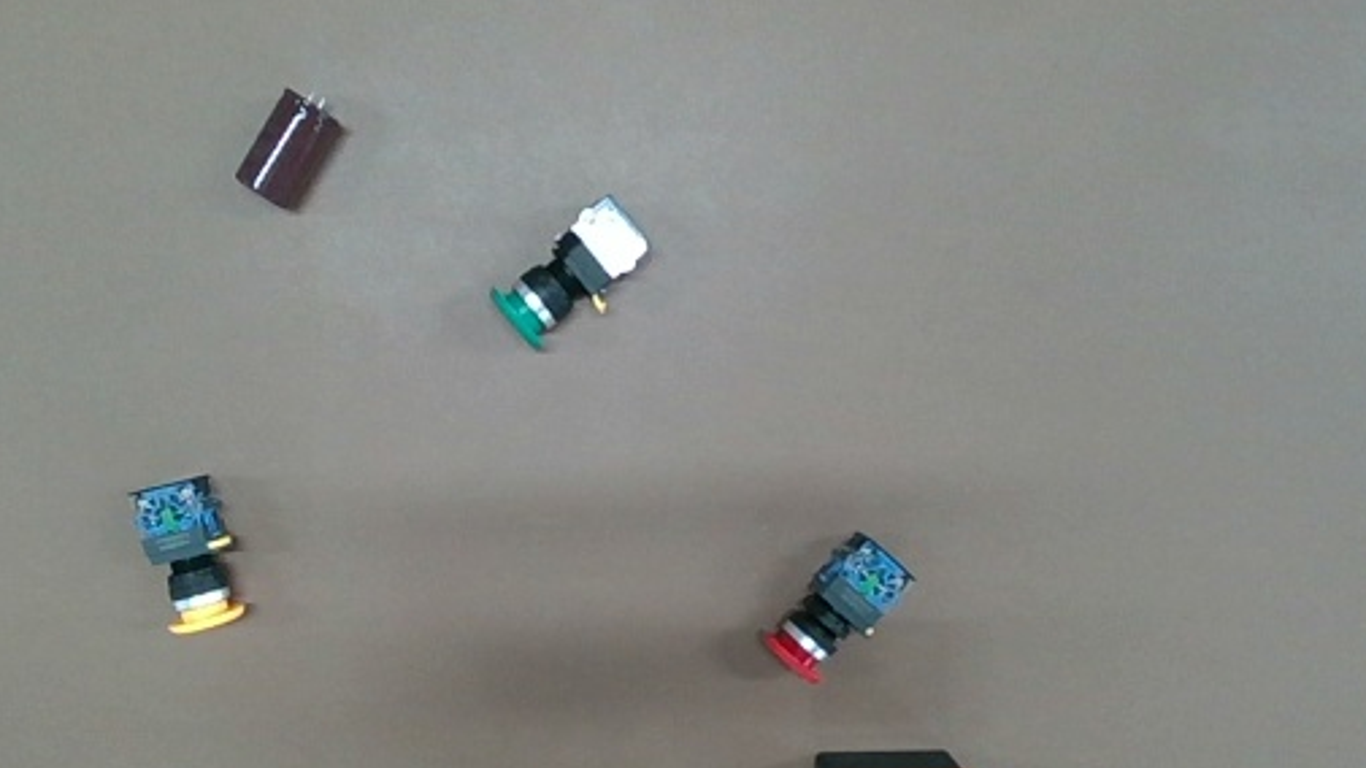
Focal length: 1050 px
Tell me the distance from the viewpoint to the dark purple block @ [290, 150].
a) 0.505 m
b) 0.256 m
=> a
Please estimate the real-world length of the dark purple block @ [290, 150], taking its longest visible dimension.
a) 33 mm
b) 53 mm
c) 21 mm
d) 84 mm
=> b
